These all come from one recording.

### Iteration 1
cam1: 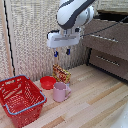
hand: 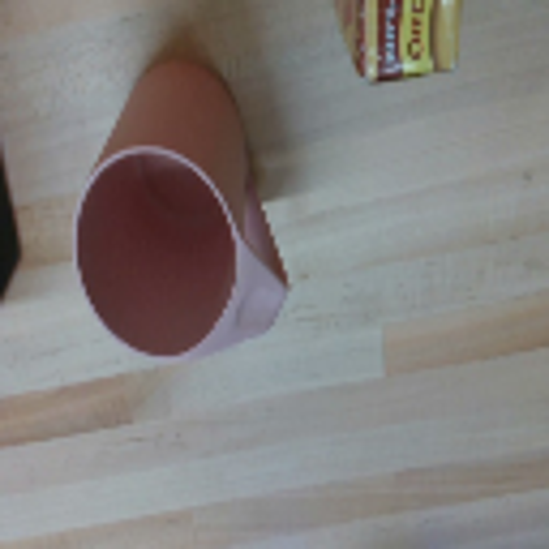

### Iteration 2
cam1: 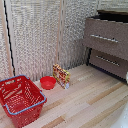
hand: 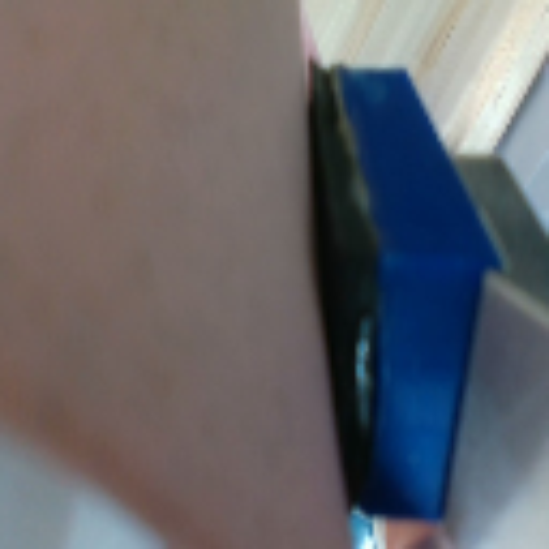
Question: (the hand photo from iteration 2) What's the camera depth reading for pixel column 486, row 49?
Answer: 676 millimetres.

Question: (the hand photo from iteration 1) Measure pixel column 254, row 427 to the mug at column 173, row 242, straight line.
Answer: 141 millimetres.

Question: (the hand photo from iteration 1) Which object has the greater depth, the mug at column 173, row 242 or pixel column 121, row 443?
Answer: Pixel column 121, row 443.

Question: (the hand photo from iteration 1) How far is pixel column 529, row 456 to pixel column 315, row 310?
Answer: 202 millimetres.

